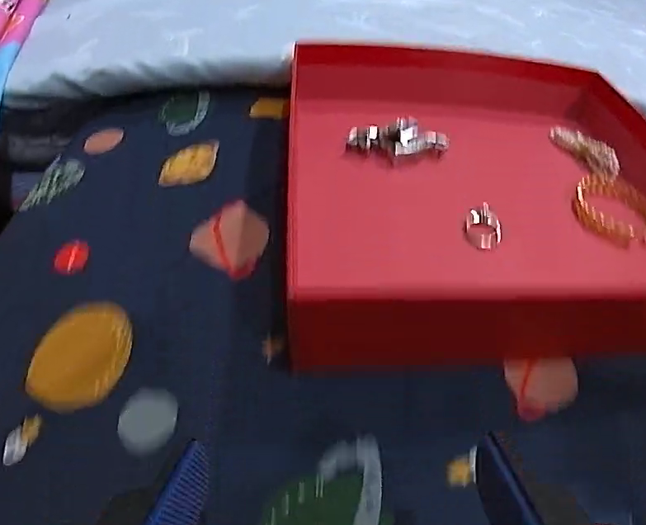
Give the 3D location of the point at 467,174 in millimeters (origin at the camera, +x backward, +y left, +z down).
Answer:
(-307, -90, -56)

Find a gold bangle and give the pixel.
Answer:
(615, 207)

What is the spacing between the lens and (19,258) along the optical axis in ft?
0.816

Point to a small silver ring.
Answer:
[481,227]

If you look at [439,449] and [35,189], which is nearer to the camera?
[439,449]

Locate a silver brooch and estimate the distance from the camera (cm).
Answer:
(398, 140), 31.2 cm

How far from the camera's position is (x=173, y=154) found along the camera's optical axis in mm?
317

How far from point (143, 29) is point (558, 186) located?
35.0cm

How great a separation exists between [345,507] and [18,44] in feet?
1.485

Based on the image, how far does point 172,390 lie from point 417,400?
0.098 metres

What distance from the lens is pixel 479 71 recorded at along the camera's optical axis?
1.147ft

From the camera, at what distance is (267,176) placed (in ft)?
0.977

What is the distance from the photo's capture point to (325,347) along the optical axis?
0.612 feet

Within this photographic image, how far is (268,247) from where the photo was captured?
25.3 centimetres

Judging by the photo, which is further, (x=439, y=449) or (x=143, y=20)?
(x=143, y=20)

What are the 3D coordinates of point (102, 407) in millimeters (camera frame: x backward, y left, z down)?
(-186, 90, 57)

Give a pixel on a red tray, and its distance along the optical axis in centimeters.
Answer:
[519,314], 17.6 centimeters

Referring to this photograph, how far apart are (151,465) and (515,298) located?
146mm

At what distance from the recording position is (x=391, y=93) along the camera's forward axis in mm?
360

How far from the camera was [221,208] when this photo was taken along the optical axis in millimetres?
276

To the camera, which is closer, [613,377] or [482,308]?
[482,308]
